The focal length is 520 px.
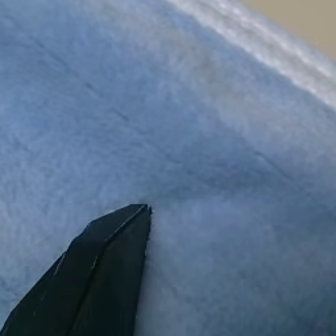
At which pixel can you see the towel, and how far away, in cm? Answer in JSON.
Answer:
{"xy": [82, 128], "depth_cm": 13.3}

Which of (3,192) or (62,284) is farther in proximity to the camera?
(3,192)

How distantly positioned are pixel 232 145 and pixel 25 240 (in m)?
0.05

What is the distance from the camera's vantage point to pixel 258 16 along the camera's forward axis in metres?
0.14

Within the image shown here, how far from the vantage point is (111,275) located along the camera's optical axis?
10.0 cm

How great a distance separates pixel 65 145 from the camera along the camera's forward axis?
0.13 metres

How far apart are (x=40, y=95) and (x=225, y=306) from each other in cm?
6.9

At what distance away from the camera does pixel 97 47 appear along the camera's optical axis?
0.14 m

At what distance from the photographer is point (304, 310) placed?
11.7 centimetres

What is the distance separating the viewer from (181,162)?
128mm

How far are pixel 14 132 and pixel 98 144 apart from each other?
20 mm

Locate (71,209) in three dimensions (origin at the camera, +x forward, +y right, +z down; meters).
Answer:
(0.128, -0.022, 0.010)

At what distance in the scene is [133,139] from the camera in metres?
0.13

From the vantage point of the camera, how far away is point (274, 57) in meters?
0.14

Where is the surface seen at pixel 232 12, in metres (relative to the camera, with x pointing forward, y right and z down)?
(0.143, 0.018, -0.043)

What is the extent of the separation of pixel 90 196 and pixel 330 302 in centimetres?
6.2
